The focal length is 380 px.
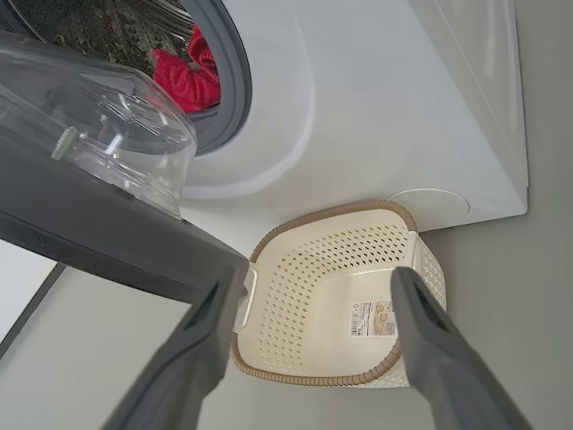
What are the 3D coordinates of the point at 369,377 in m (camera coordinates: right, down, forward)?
(0.084, 0.165, 0.370)

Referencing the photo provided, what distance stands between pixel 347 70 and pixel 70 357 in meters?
1.176

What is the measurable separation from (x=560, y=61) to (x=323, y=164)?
418mm

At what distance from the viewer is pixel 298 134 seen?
428mm

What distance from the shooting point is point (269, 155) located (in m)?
0.480

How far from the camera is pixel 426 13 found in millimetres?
290

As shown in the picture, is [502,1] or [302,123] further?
[502,1]

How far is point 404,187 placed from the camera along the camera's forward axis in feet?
1.493

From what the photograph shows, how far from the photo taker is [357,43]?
304 millimetres

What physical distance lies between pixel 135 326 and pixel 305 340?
59.0 cm

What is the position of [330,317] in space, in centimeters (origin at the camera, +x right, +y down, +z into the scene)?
(7.1, 17.1, 61.7)

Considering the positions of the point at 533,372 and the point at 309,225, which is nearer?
the point at 533,372

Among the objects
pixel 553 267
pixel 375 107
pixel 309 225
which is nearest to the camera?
pixel 375 107

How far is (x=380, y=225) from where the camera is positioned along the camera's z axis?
50.5 cm

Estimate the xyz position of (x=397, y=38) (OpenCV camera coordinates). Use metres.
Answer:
(0.083, -0.132, 0.292)

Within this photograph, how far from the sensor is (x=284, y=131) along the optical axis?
0.435 meters

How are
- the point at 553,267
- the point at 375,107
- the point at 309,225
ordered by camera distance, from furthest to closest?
the point at 309,225 → the point at 553,267 → the point at 375,107

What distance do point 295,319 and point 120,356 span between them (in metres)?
0.601

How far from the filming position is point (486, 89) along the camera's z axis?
392mm

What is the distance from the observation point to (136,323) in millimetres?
1007

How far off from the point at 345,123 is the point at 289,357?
0.382 metres

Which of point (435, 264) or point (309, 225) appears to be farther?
point (309, 225)

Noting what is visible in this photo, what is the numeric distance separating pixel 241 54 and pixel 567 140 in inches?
17.26
